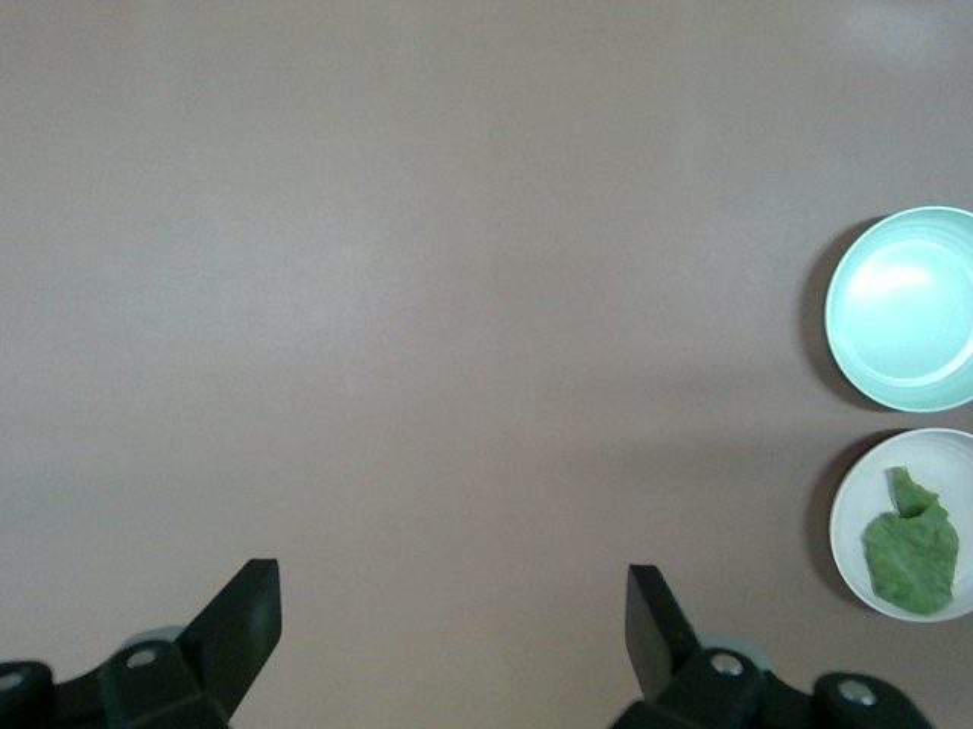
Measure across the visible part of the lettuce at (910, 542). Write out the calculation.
Physical size ~ 12.9 cm
Edge pixels: (902, 608), (918, 484)
Size in pixels = sqrt((918 - 902)**2 + (608 - 484)**2) = 125 px
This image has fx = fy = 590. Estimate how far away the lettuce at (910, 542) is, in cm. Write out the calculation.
Distance from the camera = focal length * physical size / size in pixels = 590 * 12.9 / 125 = 60.9 cm
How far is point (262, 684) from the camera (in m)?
0.612
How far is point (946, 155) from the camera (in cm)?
57.7
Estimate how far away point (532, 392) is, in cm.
59.2
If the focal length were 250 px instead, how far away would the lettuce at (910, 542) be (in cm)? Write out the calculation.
Distance from the camera = focal length * physical size / size in pixels = 250 * 12.9 / 125 = 25.8 cm
